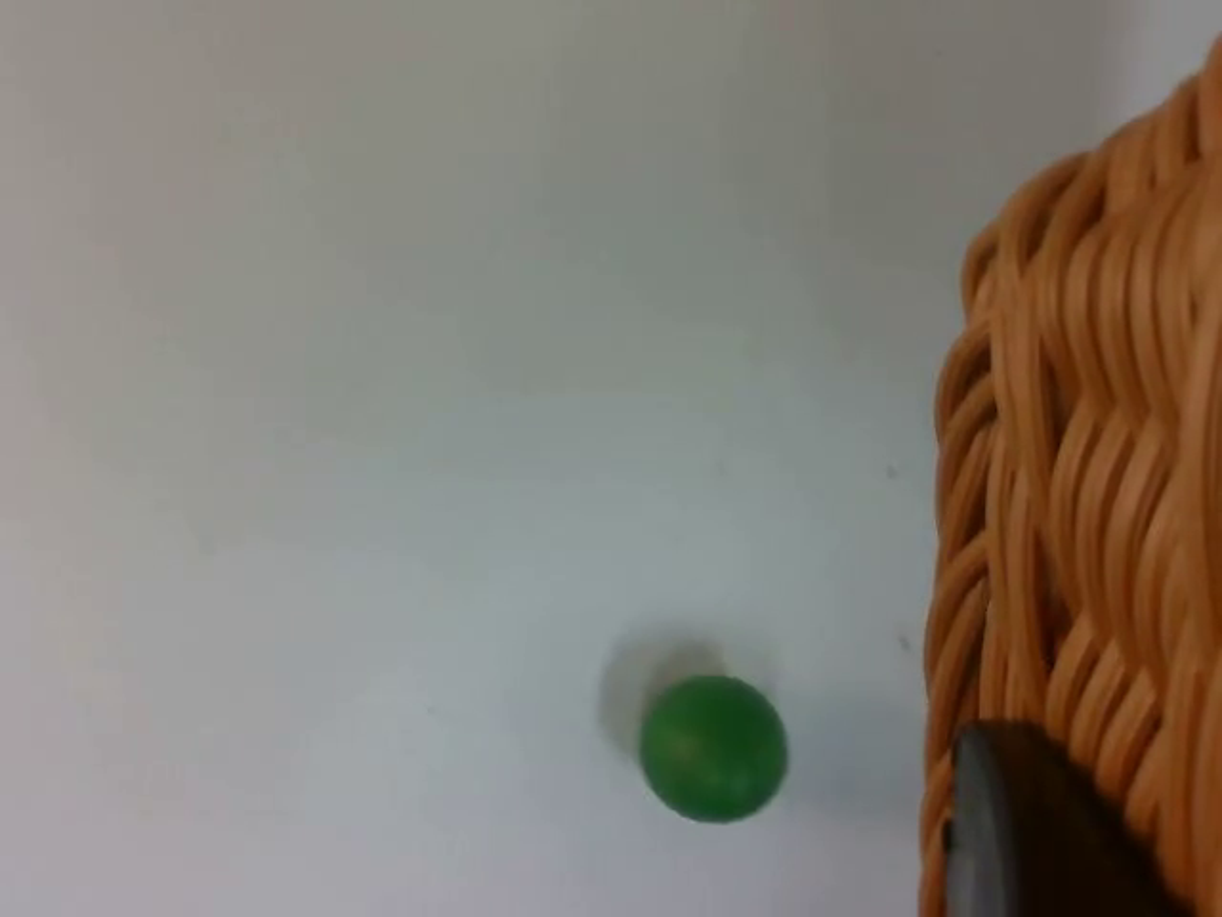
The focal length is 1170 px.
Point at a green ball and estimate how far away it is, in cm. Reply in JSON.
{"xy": [715, 749], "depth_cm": 33.7}
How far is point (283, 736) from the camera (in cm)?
32.1
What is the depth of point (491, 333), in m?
0.330
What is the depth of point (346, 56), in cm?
30.3
